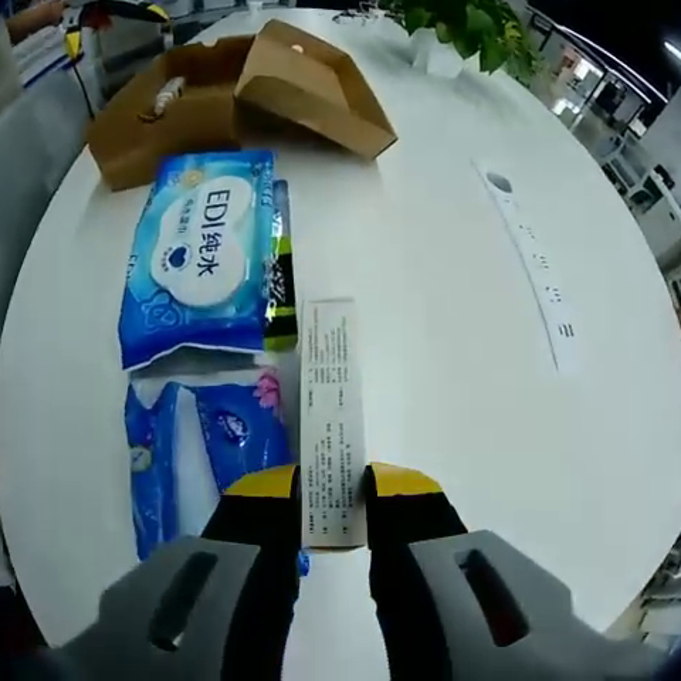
width (the white pack) ... 2.6 cm
the blue packs distance to camera ... 18.0 cm
the white pack distance from viewpoint ... 12.6 cm
